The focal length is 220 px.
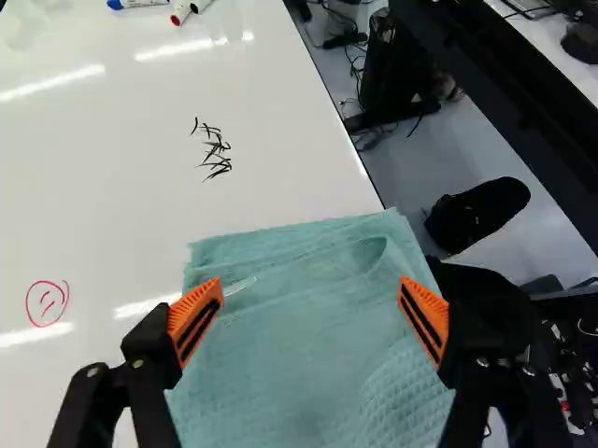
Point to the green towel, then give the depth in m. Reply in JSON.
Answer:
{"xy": [309, 344], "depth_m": 0.186}

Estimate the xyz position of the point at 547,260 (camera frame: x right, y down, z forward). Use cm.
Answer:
(113.5, 12.9, 103.5)

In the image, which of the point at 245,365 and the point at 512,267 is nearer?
the point at 245,365

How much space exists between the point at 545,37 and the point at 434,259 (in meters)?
0.734

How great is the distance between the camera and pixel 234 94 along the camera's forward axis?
12.54 inches

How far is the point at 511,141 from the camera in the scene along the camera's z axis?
494 mm

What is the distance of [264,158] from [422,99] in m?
1.469

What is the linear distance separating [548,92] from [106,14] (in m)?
0.830

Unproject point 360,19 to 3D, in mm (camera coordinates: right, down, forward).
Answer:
(389, -1618, 1643)

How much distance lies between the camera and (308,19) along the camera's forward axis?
5.562ft

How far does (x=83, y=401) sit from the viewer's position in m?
0.087

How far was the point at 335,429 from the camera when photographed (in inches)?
6.58

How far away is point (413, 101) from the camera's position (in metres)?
1.329

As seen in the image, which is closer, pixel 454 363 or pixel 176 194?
pixel 454 363

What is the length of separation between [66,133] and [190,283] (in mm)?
306

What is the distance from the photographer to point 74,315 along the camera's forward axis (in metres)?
0.211

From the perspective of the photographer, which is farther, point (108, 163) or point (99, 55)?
point (99, 55)

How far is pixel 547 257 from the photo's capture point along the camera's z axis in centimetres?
104.1
